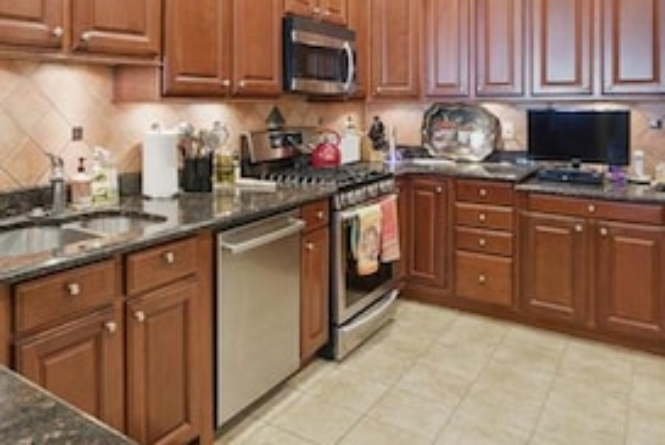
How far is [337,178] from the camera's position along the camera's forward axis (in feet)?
10.2

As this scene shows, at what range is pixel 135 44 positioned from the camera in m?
2.08

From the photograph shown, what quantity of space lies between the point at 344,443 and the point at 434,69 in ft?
8.37

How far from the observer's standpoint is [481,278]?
3786mm

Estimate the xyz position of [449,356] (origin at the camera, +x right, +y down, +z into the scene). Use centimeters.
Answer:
(57, 65, 330)

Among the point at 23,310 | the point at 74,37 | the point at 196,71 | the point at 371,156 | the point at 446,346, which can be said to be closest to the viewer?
the point at 23,310

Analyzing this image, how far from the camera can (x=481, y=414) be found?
9.09 feet

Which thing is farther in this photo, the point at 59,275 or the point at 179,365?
the point at 179,365

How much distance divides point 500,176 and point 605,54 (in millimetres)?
945

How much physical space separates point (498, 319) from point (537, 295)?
0.31 m

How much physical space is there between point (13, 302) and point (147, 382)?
63 centimetres

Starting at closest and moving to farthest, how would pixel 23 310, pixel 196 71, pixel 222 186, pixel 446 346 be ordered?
pixel 23 310, pixel 196 71, pixel 222 186, pixel 446 346

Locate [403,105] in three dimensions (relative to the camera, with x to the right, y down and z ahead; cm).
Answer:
(52, -97, 449)

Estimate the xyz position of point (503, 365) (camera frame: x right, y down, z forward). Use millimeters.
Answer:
(820, 672, 3251)

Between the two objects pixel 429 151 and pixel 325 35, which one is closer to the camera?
pixel 325 35

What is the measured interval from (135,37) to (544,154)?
9.62 ft

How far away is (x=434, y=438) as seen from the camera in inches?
101

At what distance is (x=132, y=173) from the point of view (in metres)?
2.59

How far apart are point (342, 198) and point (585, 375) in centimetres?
147

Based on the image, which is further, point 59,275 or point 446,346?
point 446,346

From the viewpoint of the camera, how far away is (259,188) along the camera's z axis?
2.79m

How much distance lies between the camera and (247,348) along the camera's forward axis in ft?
7.97

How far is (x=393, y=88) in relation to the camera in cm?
401
